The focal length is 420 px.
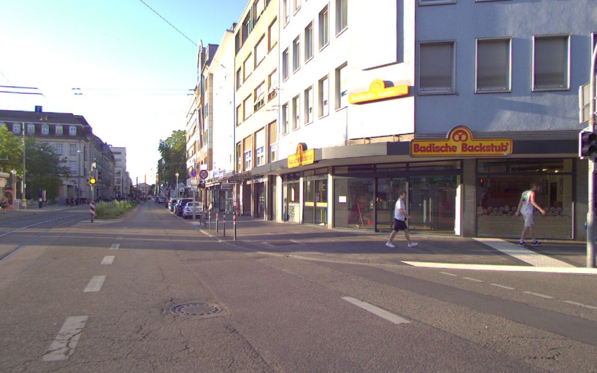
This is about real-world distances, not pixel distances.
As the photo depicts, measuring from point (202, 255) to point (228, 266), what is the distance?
6.43ft

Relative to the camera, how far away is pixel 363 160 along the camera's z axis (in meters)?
17.1

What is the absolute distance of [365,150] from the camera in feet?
46.1

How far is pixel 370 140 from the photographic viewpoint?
53.3 feet

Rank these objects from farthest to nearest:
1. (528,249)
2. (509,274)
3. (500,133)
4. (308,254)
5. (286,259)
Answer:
1. (500,133)
2. (528,249)
3. (308,254)
4. (286,259)
5. (509,274)

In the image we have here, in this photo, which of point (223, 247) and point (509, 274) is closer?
point (509, 274)

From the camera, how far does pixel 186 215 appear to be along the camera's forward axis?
31.9 metres

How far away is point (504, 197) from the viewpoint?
19976 millimetres

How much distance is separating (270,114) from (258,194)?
21.5 ft

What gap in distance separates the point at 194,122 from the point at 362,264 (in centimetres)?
6034

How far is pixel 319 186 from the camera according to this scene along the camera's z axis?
79.6 feet

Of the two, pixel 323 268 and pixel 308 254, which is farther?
pixel 308 254

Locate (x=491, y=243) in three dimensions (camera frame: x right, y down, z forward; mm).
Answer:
(5826, 1682, 13355)

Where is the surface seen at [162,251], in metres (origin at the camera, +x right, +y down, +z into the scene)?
(-3.87, 1.77, 11.55)

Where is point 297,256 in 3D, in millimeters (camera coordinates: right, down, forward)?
(-46, 1802, 11128)

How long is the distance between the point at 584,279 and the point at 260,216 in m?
23.6

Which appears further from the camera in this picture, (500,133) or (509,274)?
(500,133)

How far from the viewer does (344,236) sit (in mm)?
15155

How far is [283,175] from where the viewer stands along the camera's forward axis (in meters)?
24.8

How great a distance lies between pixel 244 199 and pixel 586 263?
2690cm

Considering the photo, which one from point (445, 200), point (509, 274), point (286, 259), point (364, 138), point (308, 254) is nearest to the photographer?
point (509, 274)

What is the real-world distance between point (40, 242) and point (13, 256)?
3327 millimetres

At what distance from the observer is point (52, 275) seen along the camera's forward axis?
7509 millimetres
